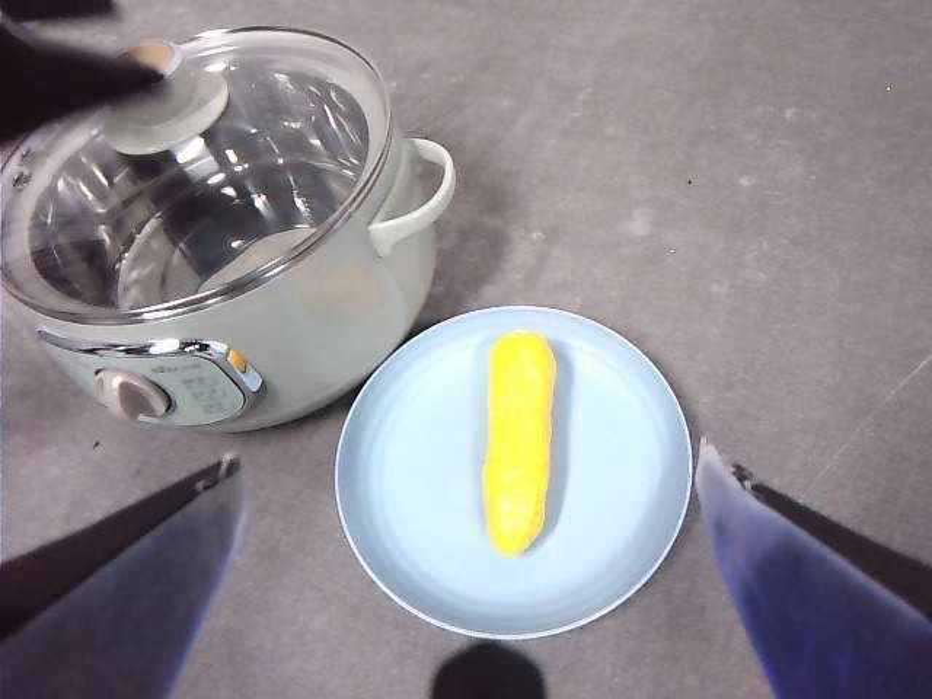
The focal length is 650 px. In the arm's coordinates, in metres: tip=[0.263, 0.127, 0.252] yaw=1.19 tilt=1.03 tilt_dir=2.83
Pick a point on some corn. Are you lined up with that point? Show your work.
Corn: pixel (520, 439)
Where the gripper would land if it went straight down: (528, 698)
Gap right in the image ≈ 0.003 m
Gap up in the image ≈ 0.119 m
Image right, in the arm's axes = (cos(yaw), sin(yaw)) = (cos(1.19), sin(1.19)) = (0.372, 0.928)
Image up, in the arm's axes = (-sin(yaw), cos(yaw)) = (-0.928, 0.372)
Move = gap right · image right + gap up · image up = 0.003 · (0.372, 0.928) + 0.119 · (-0.928, 0.372) = (-0.109, 0.047) m
Goal = tip + move = (0.263, 0.127) + (-0.109, 0.047) = (0.154, 0.174) m
Length of the move = √((-0.109)² + 0.047²) = 0.119 m
Lined up (within 0.02 m)? 0.119 ≥ 0.02, so no
